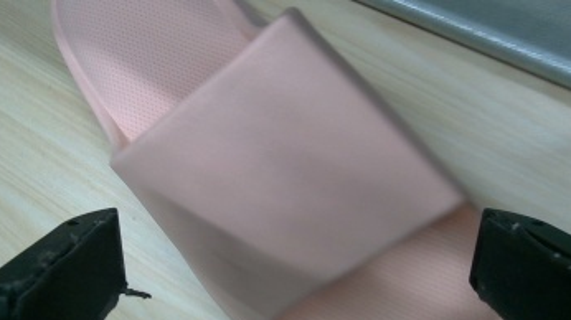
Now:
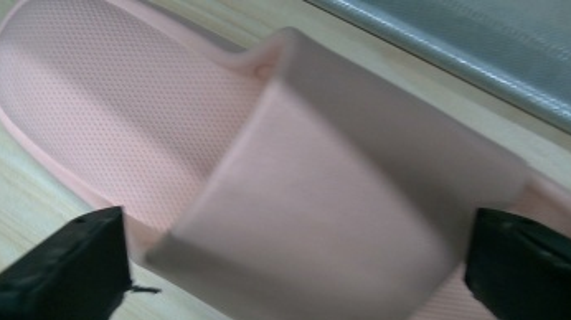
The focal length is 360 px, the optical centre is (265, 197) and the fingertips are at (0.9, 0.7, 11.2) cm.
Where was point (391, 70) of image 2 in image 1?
[390, 38]
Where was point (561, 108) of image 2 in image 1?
[547, 58]
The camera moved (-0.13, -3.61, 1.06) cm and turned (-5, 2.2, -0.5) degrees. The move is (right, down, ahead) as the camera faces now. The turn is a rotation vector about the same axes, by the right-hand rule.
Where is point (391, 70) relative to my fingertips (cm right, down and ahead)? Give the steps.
In image 1: (390, 38)
Lens distortion: small
With the camera's turn undone = (390, 38) rotated by (5, -2.2, 0.5) degrees = (381, 2)
Parallax in y = 2 - 70 = -68 px
Pixels from centre = 2 - 197 = -195 px
Depth = (focal length * move down - pixels from centre * move ahead) / parallax = (360 * (-3.61) - (-195) * 1.06) / (-68) = (-1299.6 - (-206.7)) / (-68) = -1092.9 / (-68) = 16.1 cm
Right of the camera = (x - centre x) * depth / focal length = (391 - 265) * 16.1 / 360 = 5.6 cm
Down from the camera = (y - centre y) * depth / focal length = (70 - 197) * 16.1 / 360 = -5.7 cm
From the fingertips = (right, down, depth) - fingertips = (5.6, -5.7, 16.1) - (0.9, 0.7, 11.2) = (4.7, -6.4, 4.9) cm
Would the fingertips close on that exact spot? no
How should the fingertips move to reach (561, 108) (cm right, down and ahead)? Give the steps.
In image 1: (547, 58)
Lens distortion: small
With the camera's turn undone = (547, 58) rotated by (5, -2.2, 0.5) degrees = (537, 28)
Parallax in y = 28 - 108 = -80 px
Pixels from centre = 28 - 197 = -169 px
Depth = (focal length * move down - pixels from centre * move ahead) / parallax = (360 * (-3.61) - (-169) * 1.06) / (-80) = (-1299.6 - (-179.14)) / (-80) = -1120.46 / (-80) = 14.0 cm
Right of the camera ≈ 11.7 cm
Down from the camera ≈ -3.5 cm
From the fingertips = (right, down, depth) - fingertips = (11.7, -3.5, 14.0) - (0.9, 0.7, 11.2) = (10.8, -4.2, 2.8) cm
Would the fingertips close on that exact spot? no
